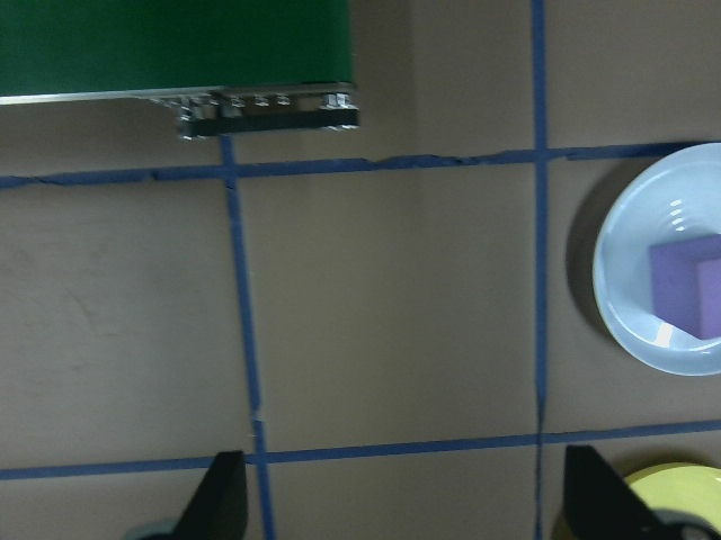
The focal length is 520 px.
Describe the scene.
A tan surface is divided into a grid by blue lines. A white dish holding a purple block is at the right, with part of a yellow round object below it. A large green object with a metallic part along its edge is at the top left, and dark gripper fingers show at the bottom.
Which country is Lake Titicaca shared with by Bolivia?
Bolivia shares Lake Titicaca with Peru.
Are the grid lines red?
No, the grid lines are blue.
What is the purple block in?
The purple block is in the white dish.
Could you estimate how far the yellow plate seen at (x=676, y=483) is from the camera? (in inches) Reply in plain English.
18.2 inches from the camera.
